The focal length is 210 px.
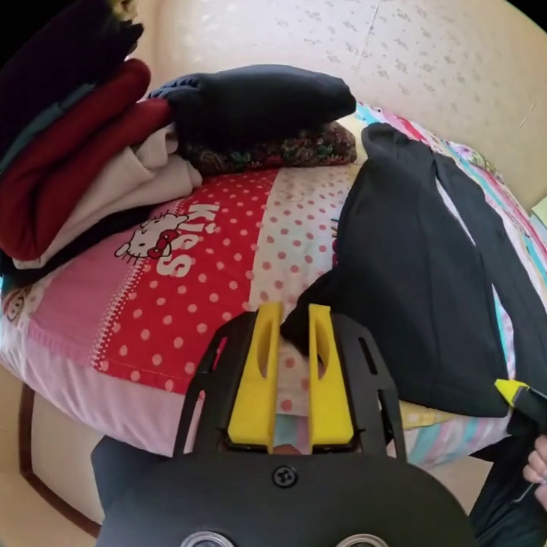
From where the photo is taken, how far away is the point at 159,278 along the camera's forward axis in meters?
0.193

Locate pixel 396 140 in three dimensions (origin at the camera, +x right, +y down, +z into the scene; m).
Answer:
(0.429, -0.512, 0.624)

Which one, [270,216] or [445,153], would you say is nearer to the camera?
[270,216]

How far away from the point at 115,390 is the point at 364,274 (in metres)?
0.262

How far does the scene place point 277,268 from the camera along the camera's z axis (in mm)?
208

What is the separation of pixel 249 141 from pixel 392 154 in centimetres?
41.8

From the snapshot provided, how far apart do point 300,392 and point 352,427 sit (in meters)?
0.102

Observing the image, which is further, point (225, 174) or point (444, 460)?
point (225, 174)

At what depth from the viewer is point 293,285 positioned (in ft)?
0.648

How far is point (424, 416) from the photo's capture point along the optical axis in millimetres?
135

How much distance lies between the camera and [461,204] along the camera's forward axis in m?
0.437

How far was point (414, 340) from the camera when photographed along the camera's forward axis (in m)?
0.171

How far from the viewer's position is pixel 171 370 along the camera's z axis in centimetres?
14.4

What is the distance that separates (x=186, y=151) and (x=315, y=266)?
0.835 feet

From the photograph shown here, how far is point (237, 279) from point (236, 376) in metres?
0.127

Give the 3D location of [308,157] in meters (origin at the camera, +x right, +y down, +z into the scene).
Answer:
(0.057, -0.209, 0.352)

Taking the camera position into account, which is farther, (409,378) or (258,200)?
(258,200)

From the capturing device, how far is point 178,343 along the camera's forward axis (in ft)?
0.513

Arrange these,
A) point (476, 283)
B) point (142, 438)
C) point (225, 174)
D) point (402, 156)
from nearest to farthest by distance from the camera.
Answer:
1. point (142, 438)
2. point (476, 283)
3. point (225, 174)
4. point (402, 156)

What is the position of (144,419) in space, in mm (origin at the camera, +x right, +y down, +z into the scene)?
(-112, 114, 130)

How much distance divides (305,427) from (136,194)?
317 millimetres

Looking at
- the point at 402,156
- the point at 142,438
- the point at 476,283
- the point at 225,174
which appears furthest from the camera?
the point at 402,156

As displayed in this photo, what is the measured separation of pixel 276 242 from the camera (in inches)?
9.08
